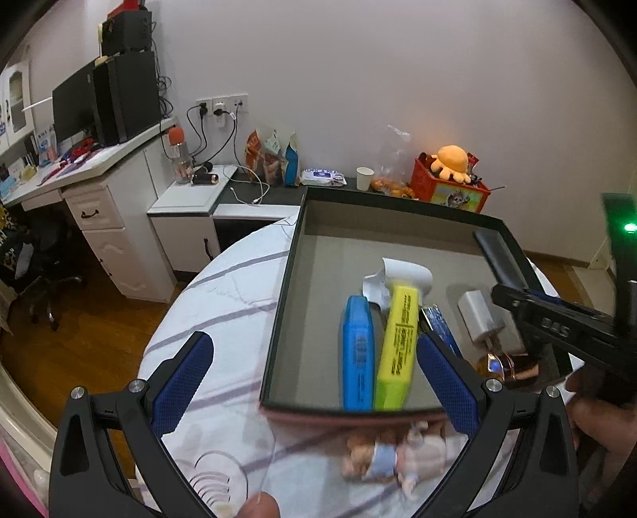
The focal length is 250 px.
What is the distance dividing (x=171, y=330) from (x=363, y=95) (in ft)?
3.447

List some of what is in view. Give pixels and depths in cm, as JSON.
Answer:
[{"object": "blue oblong case", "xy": [357, 351], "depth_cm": 18.4}, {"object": "yellow highlighter-style box", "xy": [398, 346], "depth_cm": 16.8}, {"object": "white power adapter", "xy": [480, 314], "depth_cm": 20.0}, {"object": "striped white bedspread", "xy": [223, 287], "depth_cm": 24.2}, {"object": "small dark-blue packet", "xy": [438, 323], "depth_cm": 20.1}]

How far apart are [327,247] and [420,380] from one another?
17.8cm

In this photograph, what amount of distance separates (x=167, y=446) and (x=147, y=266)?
0.957m

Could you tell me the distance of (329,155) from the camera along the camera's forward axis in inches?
41.30

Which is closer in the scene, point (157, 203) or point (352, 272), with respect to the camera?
point (352, 272)

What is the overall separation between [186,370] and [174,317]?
0.536 feet

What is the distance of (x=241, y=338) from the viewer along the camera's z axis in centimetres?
20.3

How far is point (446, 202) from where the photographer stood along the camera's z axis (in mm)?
922

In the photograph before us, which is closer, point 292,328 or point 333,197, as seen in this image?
point 292,328

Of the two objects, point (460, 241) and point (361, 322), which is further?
point (460, 241)

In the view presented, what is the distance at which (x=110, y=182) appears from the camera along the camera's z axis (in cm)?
58.3

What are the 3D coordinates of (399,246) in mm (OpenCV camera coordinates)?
(110, -21, 298)

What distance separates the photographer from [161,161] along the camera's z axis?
2.850ft

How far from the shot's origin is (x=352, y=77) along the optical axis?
0.787m

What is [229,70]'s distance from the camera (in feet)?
2.512

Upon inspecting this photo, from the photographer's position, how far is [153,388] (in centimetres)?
6.2

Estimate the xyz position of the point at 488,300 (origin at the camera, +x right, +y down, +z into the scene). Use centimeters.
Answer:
(18.9, 4.1, 21.3)
